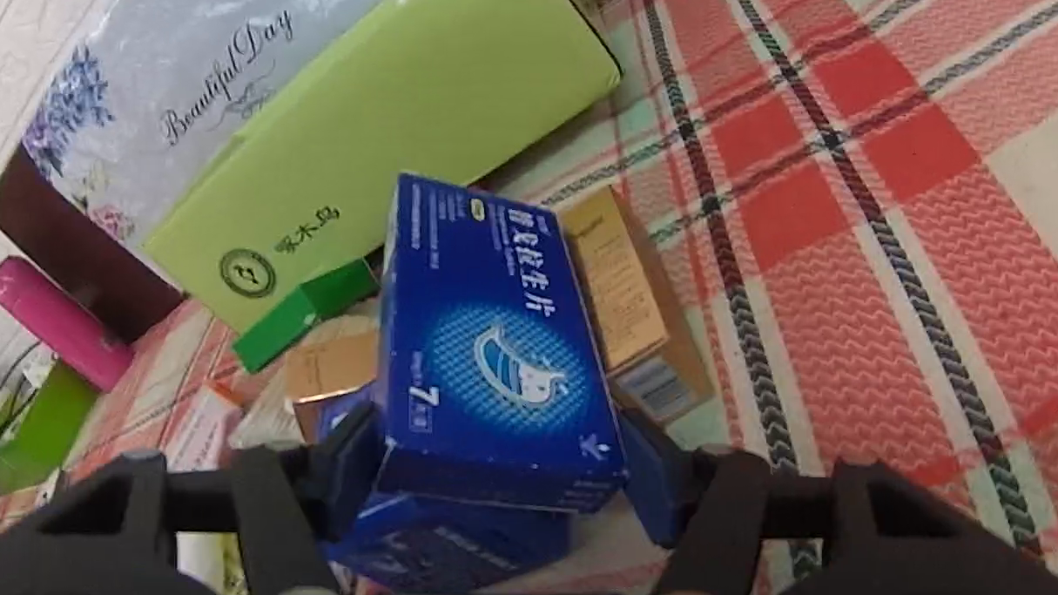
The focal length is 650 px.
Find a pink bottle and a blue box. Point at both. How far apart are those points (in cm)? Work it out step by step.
Pink bottle: at (32, 300), depth ≈ 59.0 cm
Blue box: at (492, 398), depth ≈ 13.0 cm
Difference in the image plane ≈ 51.7 cm
Depth difference = 59.0 - 13.0 = 46.0 cm
Total distance = √(difference in the image plane² + depth difference²) = √(51.7² + 46.0²) = 69.2 cm
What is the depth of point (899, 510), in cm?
7.1
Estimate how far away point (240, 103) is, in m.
0.484
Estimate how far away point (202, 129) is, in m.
0.500
